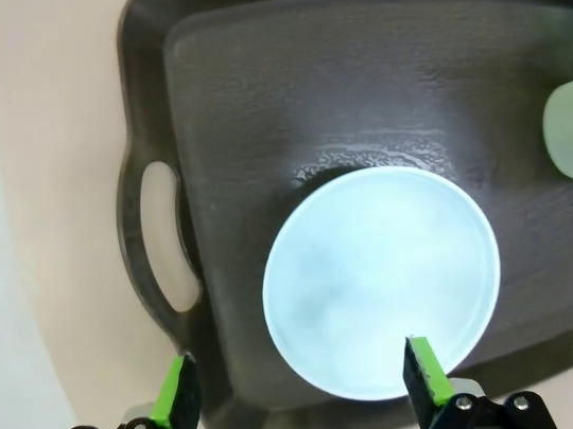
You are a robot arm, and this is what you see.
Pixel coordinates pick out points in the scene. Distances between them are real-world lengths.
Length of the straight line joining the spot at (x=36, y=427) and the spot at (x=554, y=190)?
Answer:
42.2 cm
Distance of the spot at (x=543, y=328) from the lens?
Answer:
25.2 cm
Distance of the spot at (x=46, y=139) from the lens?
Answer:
18.8 cm
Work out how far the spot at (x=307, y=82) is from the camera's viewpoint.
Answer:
20.6 cm
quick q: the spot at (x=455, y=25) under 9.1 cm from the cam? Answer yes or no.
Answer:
no
